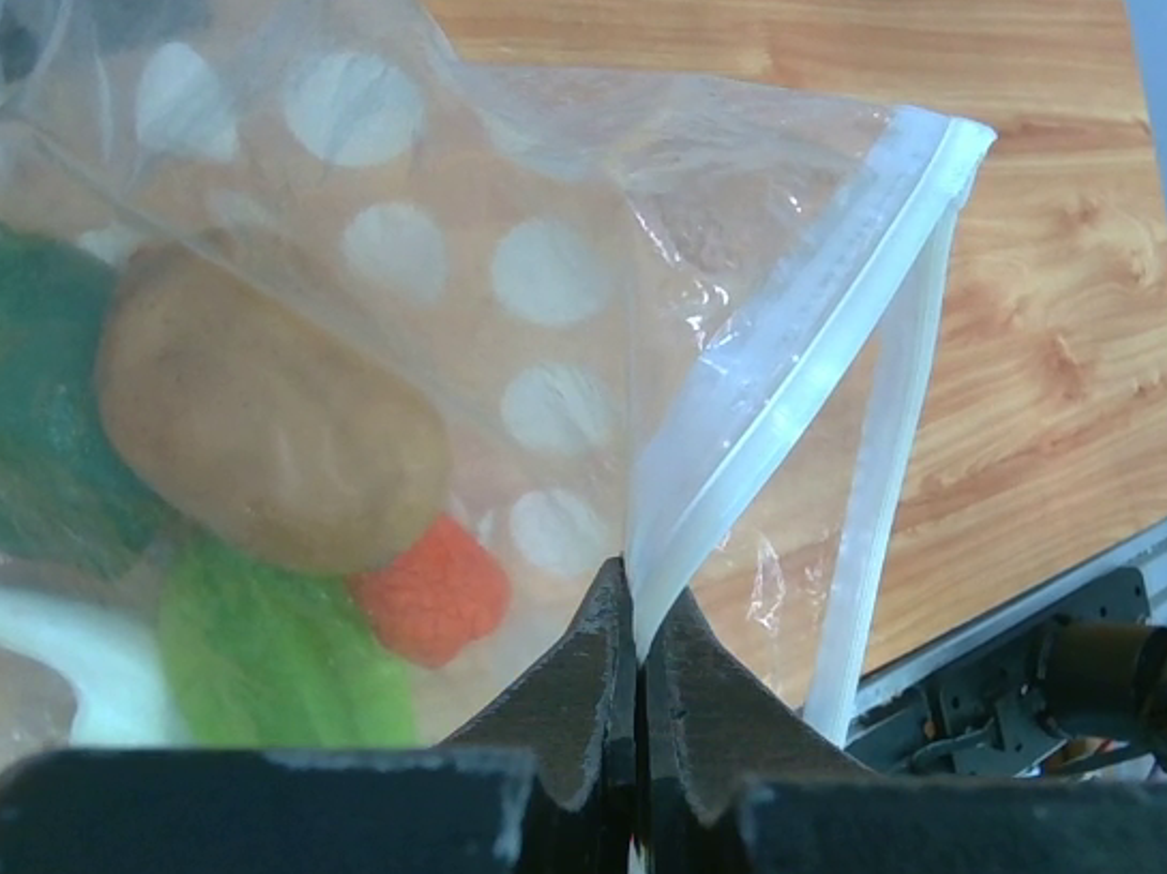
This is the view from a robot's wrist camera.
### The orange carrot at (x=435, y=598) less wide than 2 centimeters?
no

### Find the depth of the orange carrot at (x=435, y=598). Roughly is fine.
10 inches

